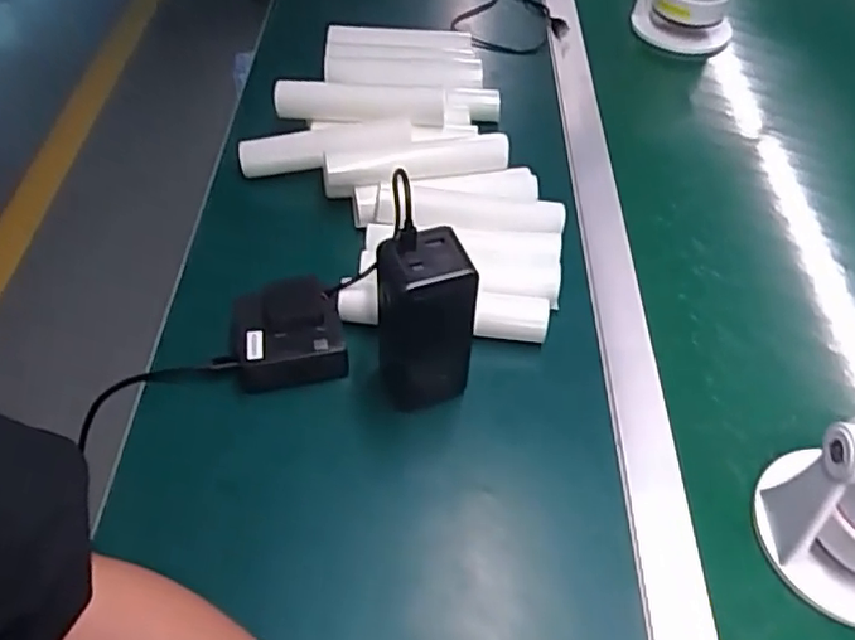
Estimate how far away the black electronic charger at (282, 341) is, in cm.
56.1
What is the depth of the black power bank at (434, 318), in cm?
51.1
